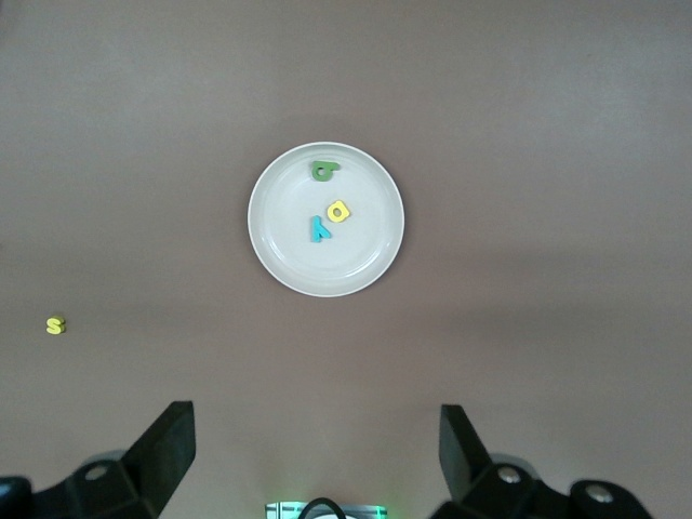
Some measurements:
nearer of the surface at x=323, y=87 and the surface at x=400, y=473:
the surface at x=323, y=87
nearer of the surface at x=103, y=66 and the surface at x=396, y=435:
the surface at x=103, y=66
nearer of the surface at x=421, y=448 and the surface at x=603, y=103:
the surface at x=603, y=103
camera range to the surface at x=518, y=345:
60 cm
